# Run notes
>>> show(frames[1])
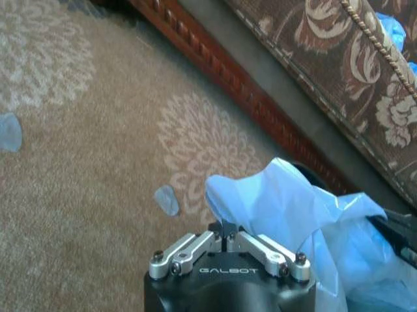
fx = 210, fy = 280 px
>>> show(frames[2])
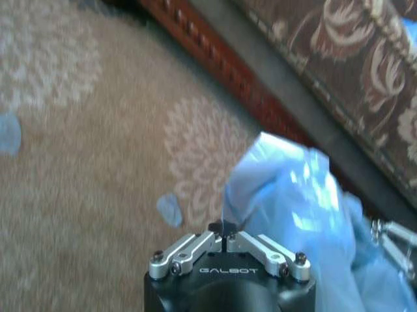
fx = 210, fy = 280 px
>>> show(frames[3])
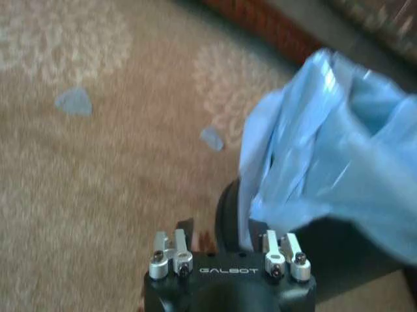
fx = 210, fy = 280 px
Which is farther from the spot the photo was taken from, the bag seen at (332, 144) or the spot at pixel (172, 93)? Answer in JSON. {"value": "spot at pixel (172, 93)"}
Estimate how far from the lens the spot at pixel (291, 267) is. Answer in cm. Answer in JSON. {"value_cm": 12.4}
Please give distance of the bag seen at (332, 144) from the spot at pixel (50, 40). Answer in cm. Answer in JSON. {"value_cm": 52.8}
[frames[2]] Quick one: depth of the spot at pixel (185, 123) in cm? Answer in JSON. {"value_cm": 59.4}
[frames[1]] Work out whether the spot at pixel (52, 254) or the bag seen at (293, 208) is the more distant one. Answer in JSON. {"value": "spot at pixel (52, 254)"}
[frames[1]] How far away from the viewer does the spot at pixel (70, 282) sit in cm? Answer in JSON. {"value_cm": 29.1}
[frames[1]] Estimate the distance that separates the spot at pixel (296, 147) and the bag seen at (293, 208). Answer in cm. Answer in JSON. {"value_cm": 66.5}
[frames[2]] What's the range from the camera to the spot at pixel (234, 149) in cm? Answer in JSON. {"value_cm": 68.9}
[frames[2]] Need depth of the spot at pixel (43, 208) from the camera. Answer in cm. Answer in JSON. {"value_cm": 30.5}
